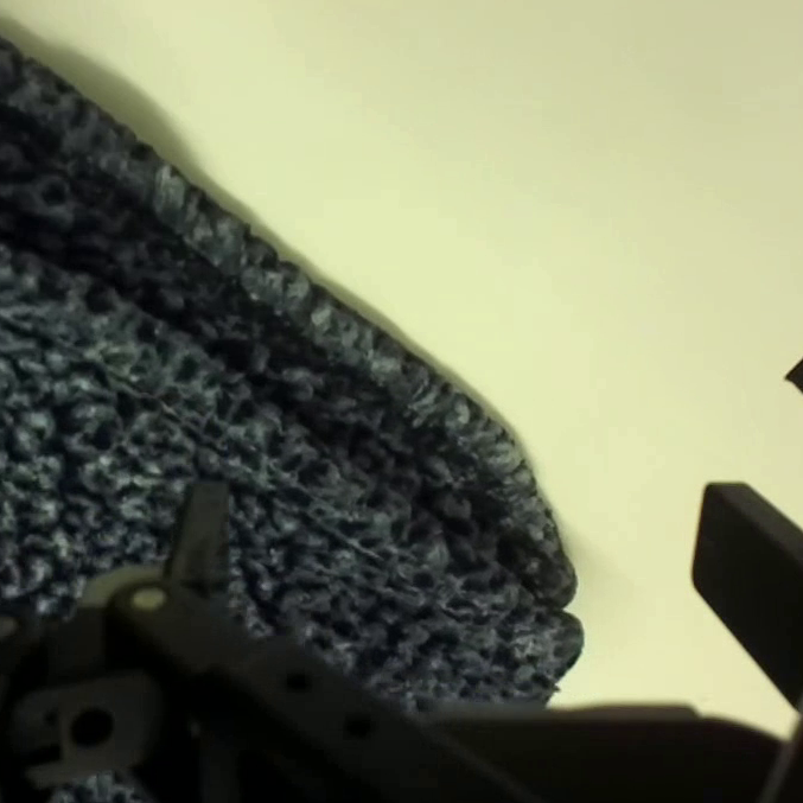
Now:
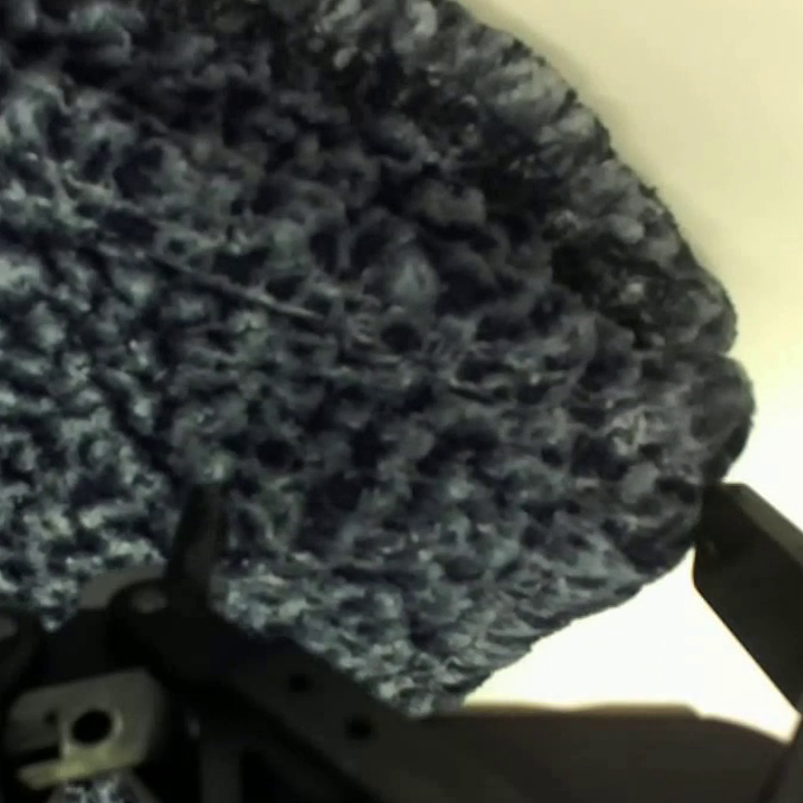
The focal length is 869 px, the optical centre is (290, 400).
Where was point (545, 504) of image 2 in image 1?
[475, 677]
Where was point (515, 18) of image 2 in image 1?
[499, 411]
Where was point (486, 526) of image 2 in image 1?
[444, 684]
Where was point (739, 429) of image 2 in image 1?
[575, 656]
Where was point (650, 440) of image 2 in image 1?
[533, 653]
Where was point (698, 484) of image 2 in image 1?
[551, 679]
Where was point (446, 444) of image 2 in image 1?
[434, 639]
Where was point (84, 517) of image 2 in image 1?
hidden
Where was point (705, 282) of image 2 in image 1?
[566, 566]
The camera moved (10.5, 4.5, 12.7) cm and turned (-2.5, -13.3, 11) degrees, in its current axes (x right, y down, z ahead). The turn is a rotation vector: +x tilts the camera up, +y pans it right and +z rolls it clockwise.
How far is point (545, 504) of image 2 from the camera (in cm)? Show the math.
In image 1: (475, 677)
Lens distortion: small
With the camera's turn undone = (475, 677) rotated by (2.5, 13.3, -11) degrees = (748, 595)
Parallax in x = 748 - 545 = 203 px
Pixels from centre = 748 - 290 = 458 px
Depth = (focal length · move right - pixels from centre · move ahead) / parallax = (869 · 10.5 - 458 · 12.7) / 203 = (9124.5 - 5816.6) / 203 = 3307.9 / 203 = 16.3 cm
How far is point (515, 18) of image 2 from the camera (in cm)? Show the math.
In image 1: (499, 411)
Lens distortion: small
With the camera's turn undone = (499, 411) rotated by (2.5, 13.3, -11) degrees = (723, 308)
Parallax in y = 308 - 18 = 290 px
Pixels from centre = 308 - 400 = -92 px
Depth = (focal length · move down - pixels from centre · move ahead) / parallax = (869 · 4.5 - (-92) · 12.7) / 290 = (3910.5 - (-1168.4)) / 290 = 5078.9 / 290 = 17.5 cm
